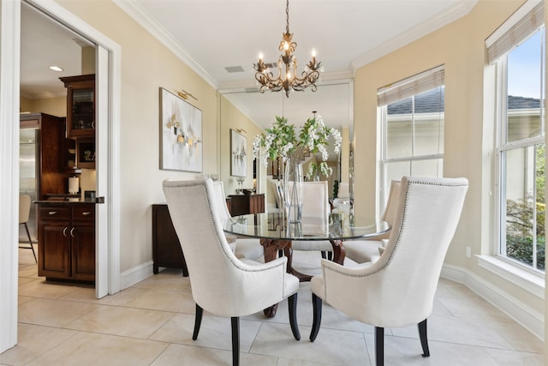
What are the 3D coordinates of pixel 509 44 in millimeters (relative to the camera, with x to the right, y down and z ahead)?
(2000, -1180, 2238)

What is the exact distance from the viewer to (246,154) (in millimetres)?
6516

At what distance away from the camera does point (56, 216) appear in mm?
2756

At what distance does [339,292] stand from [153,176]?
259 cm

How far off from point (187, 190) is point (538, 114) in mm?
2688

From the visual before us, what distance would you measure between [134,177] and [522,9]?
3.76 metres

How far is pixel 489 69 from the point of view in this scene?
251 centimetres

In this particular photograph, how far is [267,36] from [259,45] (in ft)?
0.82

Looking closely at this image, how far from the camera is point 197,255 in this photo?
57.0 inches

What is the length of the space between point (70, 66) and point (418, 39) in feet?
16.2

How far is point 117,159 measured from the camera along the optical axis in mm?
2564

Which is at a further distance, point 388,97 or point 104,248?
point 388,97

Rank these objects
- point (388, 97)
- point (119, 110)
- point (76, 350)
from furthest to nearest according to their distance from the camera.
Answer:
1. point (388, 97)
2. point (119, 110)
3. point (76, 350)

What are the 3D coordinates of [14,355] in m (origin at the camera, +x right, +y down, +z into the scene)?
(-1.59, 1.05, 1.61)

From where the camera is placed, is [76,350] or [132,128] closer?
[76,350]

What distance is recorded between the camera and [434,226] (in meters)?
1.25

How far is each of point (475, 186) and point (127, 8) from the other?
3.94 metres

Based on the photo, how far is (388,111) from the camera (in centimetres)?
385

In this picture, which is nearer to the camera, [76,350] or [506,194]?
[76,350]

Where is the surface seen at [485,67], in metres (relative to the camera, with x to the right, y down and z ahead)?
(2.02, -1.10, 2.51)

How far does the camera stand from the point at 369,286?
4.27 feet

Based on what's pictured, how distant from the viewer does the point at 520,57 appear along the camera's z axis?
7.34 feet

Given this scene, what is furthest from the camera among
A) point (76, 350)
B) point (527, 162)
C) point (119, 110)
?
point (119, 110)
